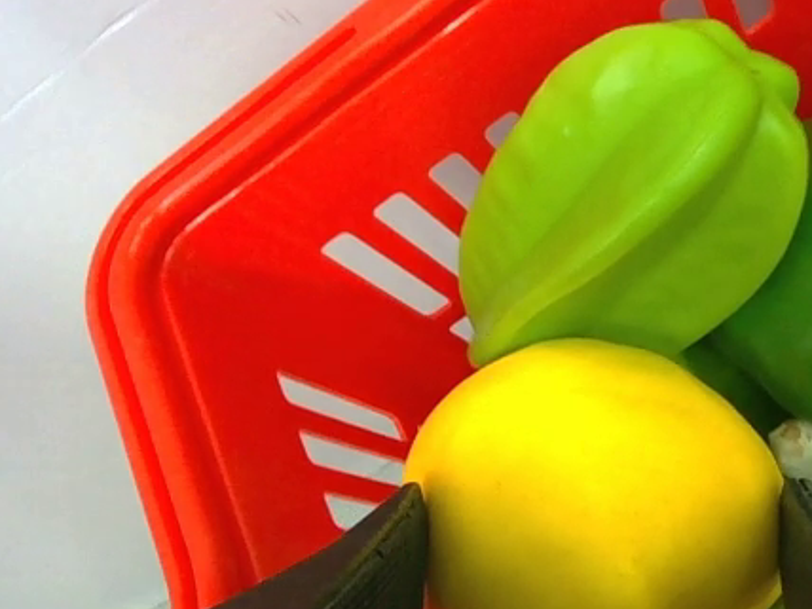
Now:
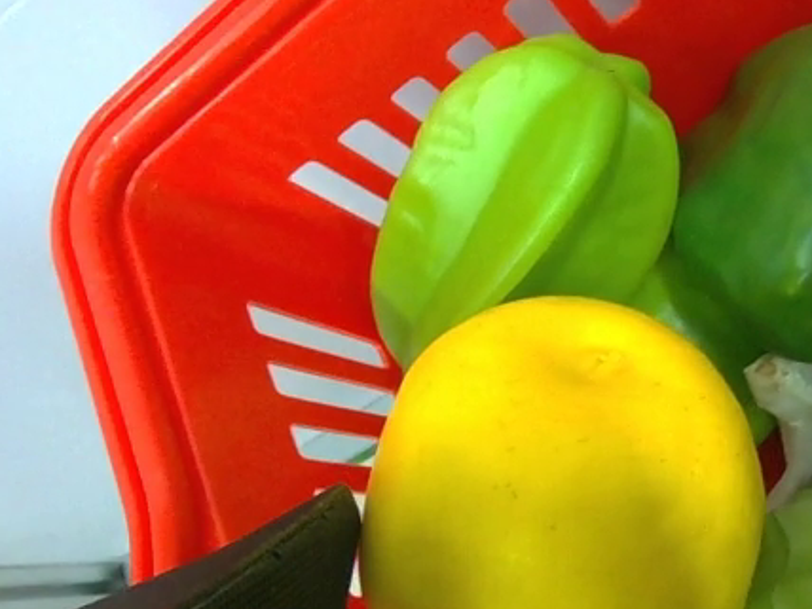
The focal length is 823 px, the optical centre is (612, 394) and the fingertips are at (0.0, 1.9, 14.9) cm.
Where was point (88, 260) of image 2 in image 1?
[126, 324]
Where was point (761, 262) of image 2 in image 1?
[797, 334]
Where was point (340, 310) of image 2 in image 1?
[363, 384]
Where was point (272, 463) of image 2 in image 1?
[307, 532]
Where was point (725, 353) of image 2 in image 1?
[753, 418]
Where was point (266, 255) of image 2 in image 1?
[296, 326]
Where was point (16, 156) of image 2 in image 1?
[16, 250]
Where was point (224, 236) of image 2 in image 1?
[255, 307]
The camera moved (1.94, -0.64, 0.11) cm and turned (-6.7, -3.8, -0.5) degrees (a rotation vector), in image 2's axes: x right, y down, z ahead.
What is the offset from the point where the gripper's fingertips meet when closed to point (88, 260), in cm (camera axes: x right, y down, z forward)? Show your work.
In image 1: (126, 324)
Lens distortion: small
Without the rotation = (126, 324) rotated by (6.7, 3.8, 0.5) degrees = (191, 226)
Parallax in x = 191 - 88 = 103 px
Pixels from centre = 191 - 612 = -421 px
Depth = (focal length · move right - pixels from centre · move ahead) / parallax = (823 · 1.94 - (-421) · 0.11) / 103 = (1596.62 - (-46.31)) / 103 = 1642.93 / 103 = 16.0 cm
Right of the camera = (x - centre x) · depth / focal length = (88 - 612) · 16.0 / 823 = -10.2 cm
Down from the camera = (y - centre y) · depth / focal length = (260 - 394) · 16.0 / 823 = -2.6 cm
From the fingertips = (right, down, depth) - fingertips = (-10.2, -2.6, 16.0) - (0.0, 1.9, 14.9) = (-10.2, -4.5, 1.1) cm
Is that point where the fingertips would close? no
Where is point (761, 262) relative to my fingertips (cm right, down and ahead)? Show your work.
In image 1: (797, 334)
Lens distortion: small
Without the rotation = (797, 334) rotated by (6.7, 3.8, 0.5) degrees = (860, 236)
Parallax in x = 860 - 761 = 99 px
Pixels from centre = 860 - 612 = 248 px
Depth = (focal length · move right - pixels from centre · move ahead) / parallax = (823 · 1.94 - 248 · 0.11) / 99 = (1596.62 - 27.28) / 99 = 1569.34 / 99 = 15.9 cm
Right of the camera = (x - centre x) · depth / focal length = (761 - 612) · 15.9 / 823 = 2.9 cm
Down from the camera = (y - centre y) · depth / focal length = (262 - 394) · 15.9 / 823 = -2.6 cm
From the fingertips = (right, down, depth) - fingertips = (2.9, -2.6, 15.9) - (0.0, 1.9, 14.9) = (2.9, -4.5, 1.0) cm
Is that point where the fingertips would close? no
